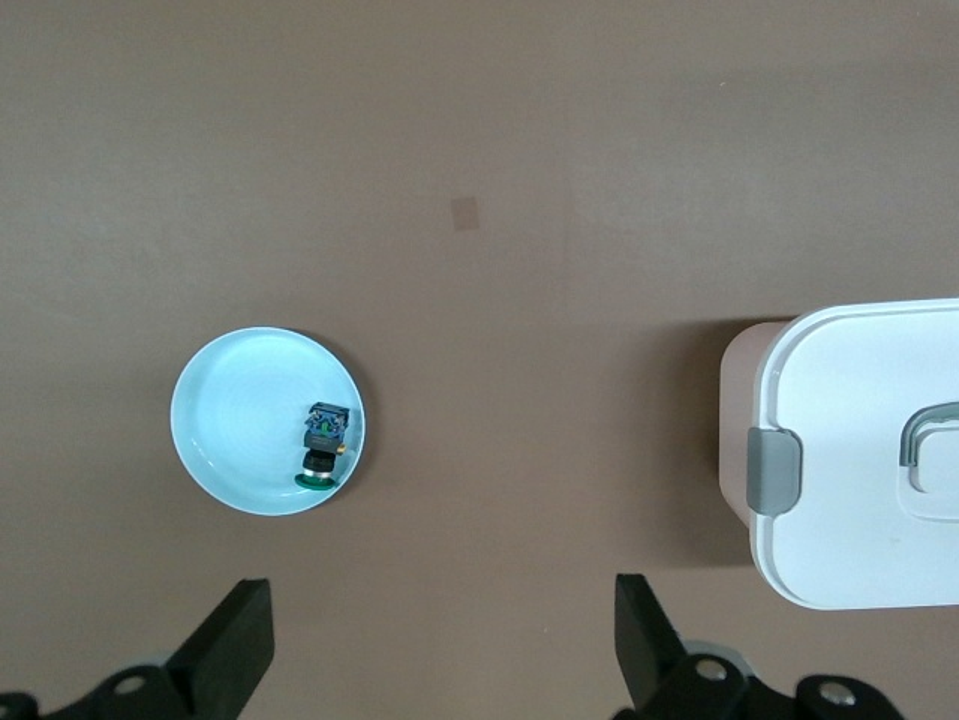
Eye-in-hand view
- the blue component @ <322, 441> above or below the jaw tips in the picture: above
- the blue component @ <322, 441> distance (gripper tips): 40 centimeters
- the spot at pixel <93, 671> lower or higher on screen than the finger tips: lower
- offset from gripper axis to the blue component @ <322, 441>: 14 centimeters left / 4 centimeters down
